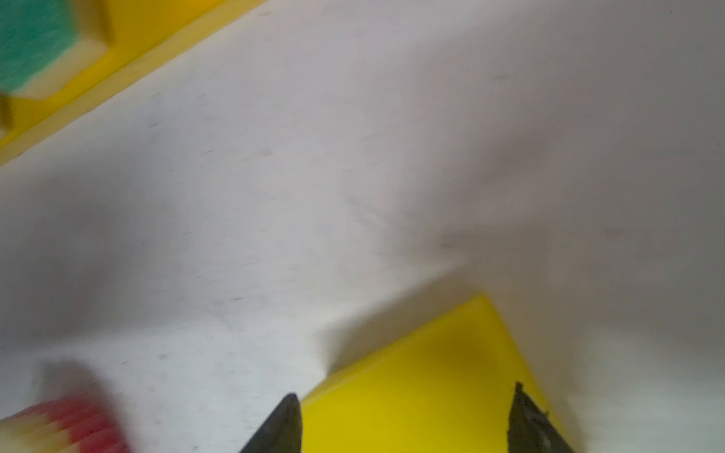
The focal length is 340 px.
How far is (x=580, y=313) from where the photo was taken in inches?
4.43

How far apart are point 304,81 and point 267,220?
0.063 metres

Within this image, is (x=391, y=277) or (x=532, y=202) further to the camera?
(x=391, y=277)

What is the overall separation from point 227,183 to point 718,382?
0.686 ft

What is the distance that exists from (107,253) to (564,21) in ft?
0.876

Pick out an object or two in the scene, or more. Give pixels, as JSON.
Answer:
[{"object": "bright yellow sponge", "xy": [410, 442]}]

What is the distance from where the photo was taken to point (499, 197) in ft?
0.402

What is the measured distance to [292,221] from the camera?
167 mm

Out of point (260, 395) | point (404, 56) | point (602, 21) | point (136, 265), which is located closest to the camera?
point (602, 21)

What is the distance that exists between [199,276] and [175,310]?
0.027 m

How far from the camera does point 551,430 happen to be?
0.074 m

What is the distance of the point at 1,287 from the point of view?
11.55 inches

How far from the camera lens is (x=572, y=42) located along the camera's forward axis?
0.353ft

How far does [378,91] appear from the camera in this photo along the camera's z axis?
14.2 centimetres

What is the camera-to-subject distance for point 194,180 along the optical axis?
194 millimetres

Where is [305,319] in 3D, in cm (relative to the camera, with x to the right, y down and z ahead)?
(-2.5, 4.0, 16.7)

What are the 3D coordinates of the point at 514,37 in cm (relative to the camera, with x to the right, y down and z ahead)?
(5.5, -6.4, 11.6)

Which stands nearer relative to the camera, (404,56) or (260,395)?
(404,56)
